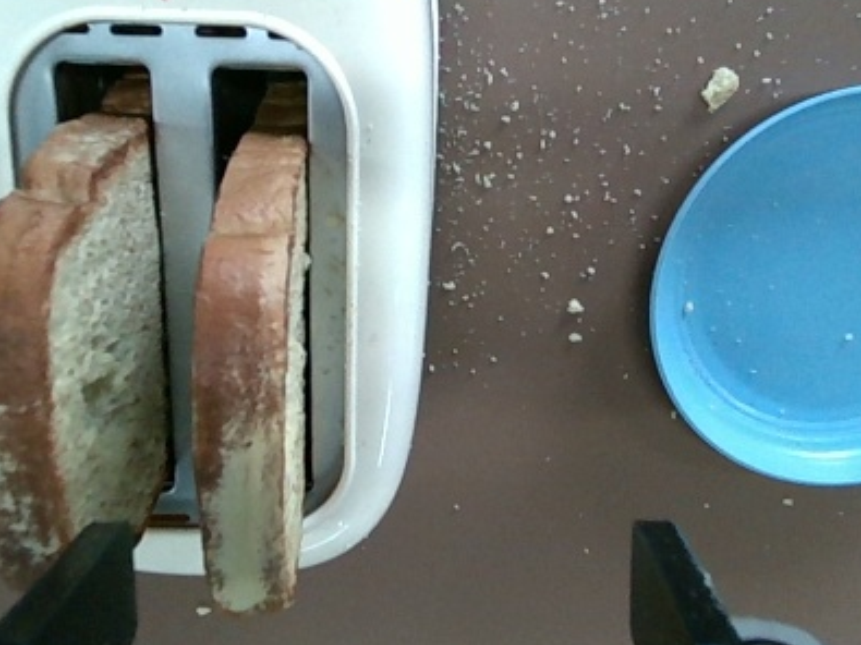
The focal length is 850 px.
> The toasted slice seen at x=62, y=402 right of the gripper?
No
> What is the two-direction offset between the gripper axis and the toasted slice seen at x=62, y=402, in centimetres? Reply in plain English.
The sideways and vertical offset from the gripper's axis to the toasted slice seen at x=62, y=402 is 6.9 centimetres to the left and 2.3 centimetres up.
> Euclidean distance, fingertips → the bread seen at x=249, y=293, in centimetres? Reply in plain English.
Distance from the claw tips to the bread seen at x=249, y=293 is estimated at 5.5 centimetres.
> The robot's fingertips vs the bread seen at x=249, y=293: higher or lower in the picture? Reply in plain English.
The robot's fingertips are lower in the picture.
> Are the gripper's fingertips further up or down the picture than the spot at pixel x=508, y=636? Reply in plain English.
The gripper's fingertips are further up in the picture.
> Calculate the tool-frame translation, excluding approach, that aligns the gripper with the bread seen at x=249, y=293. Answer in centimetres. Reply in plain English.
The sideways and vertical offset from the gripper's axis to the bread seen at x=249, y=293 is 2.7 centimetres to the left and 4.7 centimetres up.
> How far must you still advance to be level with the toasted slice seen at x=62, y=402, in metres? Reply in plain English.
In the pointing direction, the distance still to close between the jaws and the toasted slice seen at x=62, y=402 is 0.014 metres.
